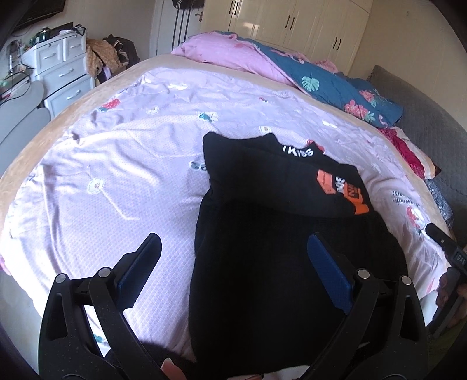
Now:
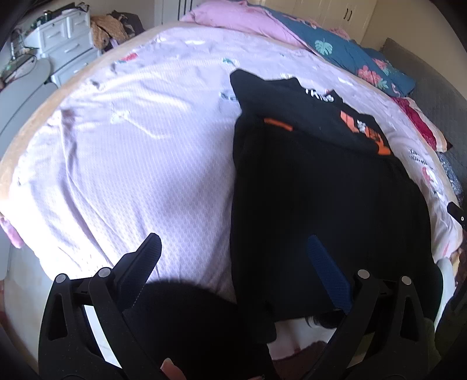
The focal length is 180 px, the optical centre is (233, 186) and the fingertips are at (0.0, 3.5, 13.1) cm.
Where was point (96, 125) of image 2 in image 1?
[74, 191]
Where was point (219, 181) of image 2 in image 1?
[181, 270]
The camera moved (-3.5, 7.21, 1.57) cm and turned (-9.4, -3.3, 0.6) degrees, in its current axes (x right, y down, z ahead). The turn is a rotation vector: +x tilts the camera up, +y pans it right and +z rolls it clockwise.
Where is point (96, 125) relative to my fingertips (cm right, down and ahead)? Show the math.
Same point in image 1: (74, 191)
Lens distortion: too large to triangulate
Estimated depth ≈ 21.1 cm
Right of the camera ≈ -21.7 cm
Down from the camera ≈ -9.6 cm
From the fingertips = (right, down, depth) - fingertips = (-21.7, -9.6, 21.1) - (0.0, 3.5, 13.1) = (-21.7, -13.1, 8.0) cm
Between the fingers? no
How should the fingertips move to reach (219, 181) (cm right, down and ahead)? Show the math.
Same point in image 1: (181, 270)
Lens distortion: too large to triangulate
Estimated depth ≈ 19.3 cm
Right of the camera = (x - centre x) × depth / focal length = (219 - 233) × 19.3 / 180 = -1.5 cm
Down from the camera = (y - centre y) × depth / focal length = (181 - 186) × 19.3 / 180 = -0.5 cm
From the fingertips = (right, down, depth) - fingertips = (-1.5, -0.5, 19.3) - (0.0, 3.5, 13.1) = (-1.5, -4.0, 6.2) cm
Between the fingers? no
